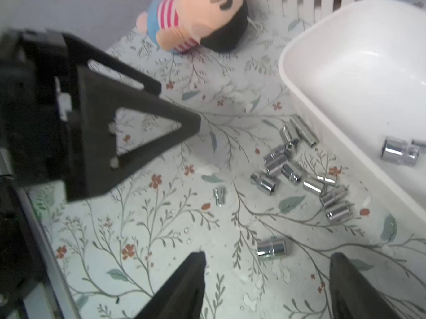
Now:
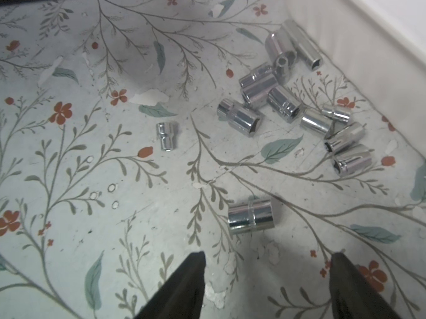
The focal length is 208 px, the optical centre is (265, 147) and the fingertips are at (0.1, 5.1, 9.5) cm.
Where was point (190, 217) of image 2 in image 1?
[233, 250]
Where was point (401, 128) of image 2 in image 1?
[370, 190]
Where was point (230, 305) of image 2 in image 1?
[259, 309]
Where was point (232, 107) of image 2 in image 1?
[259, 177]
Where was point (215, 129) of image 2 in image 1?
[248, 190]
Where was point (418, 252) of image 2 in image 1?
[385, 278]
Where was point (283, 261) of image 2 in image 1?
[293, 281]
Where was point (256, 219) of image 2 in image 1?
[274, 252]
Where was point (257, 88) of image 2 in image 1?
[274, 164]
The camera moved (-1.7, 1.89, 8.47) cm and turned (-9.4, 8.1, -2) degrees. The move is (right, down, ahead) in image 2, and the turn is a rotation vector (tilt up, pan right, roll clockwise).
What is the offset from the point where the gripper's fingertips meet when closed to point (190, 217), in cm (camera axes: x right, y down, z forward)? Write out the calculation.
Match in image 1: (233, 250)
Lens distortion: small, but non-square pixels can throw off triangulation
Estimated depth: about 13.6 cm
Right of the camera: about -4.9 cm
Down from the camera: about 4.3 cm
From the fingertips = (right, down, depth) - fingertips = (-4.9, 4.3, 13.6) - (0.1, 5.1, 9.5) = (-5.0, -0.8, 4.1) cm
Would the fingertips close on that exact spot? no
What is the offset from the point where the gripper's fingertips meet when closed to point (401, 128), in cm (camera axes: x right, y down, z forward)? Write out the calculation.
Match in image 1: (370, 190)
Lens distortion: small
Without the rotation = (370, 190) rotated by (9.4, -8.1, 2) degrees = (333, 157)
Parallax in x = 333 - 401 = -68 px
Pixels from centre = 333 - 265 = 68 px
Depth = (focal length * move right - pixels from centre * move ahead) / parallax = (208 * (-1.7) - 68 * 8.47) / (-68) = (-353.6 - 575.96) / (-68) = -929.56 / (-68) = 13.7 cm
Right of the camera = (x - centre x) * depth / focal length = (401 - 265) * 13.7 / 208 = 9.0 cm
Down from the camera = (y - centre y) * depth / focal length = (128 - 147) * 13.7 / 208 = -1.3 cm
From the fingertips = (right, down, depth) - fingertips = (9.0, -1.3, 13.7) - (0.1, 5.1, 9.5) = (8.9, -6.4, 4.2) cm
Would the fingertips close on that exact spot? no
